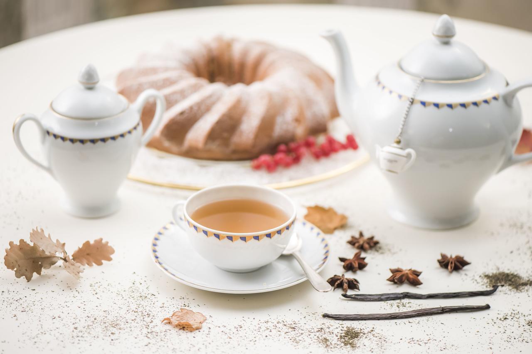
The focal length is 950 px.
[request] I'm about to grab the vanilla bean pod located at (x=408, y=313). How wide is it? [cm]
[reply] Approx. 0.5 cm
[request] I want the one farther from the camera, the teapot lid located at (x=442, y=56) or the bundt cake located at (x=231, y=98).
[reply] The bundt cake
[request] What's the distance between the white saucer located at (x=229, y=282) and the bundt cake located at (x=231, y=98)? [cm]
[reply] Approx. 31.8 cm
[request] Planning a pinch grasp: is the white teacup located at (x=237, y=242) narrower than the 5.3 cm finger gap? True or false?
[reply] False
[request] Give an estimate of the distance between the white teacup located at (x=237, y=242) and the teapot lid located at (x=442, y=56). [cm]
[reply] Approx. 27.3 cm
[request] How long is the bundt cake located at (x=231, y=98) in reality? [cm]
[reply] Approx. 25.2 cm
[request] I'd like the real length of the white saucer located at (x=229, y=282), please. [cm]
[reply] Approx. 15.2 cm
